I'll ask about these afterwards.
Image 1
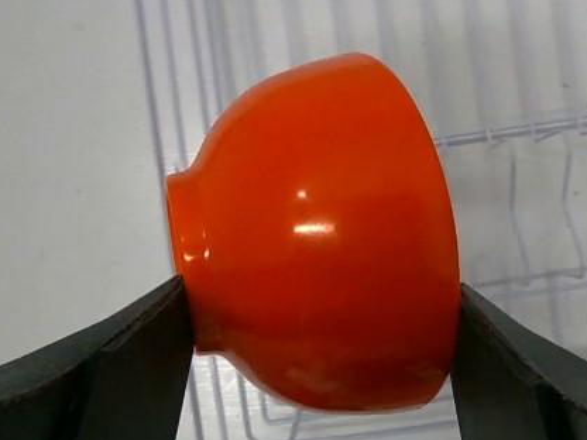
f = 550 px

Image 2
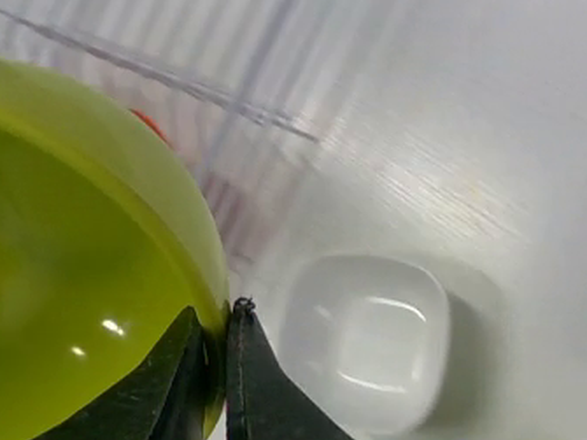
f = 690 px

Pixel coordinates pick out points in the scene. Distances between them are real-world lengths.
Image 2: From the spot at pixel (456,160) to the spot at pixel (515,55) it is 7.4 centimetres.
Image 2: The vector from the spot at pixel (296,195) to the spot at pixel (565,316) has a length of 18.7 centimetres.
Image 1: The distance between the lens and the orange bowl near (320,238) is 12.3 centimetres.
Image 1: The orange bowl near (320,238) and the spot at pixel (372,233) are 1.2 centimetres apart.
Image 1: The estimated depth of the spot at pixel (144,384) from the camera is 11.4 centimetres.
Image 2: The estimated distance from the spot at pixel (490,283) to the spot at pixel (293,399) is 34.4 centimetres.
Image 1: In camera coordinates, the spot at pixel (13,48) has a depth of 40.7 centimetres.
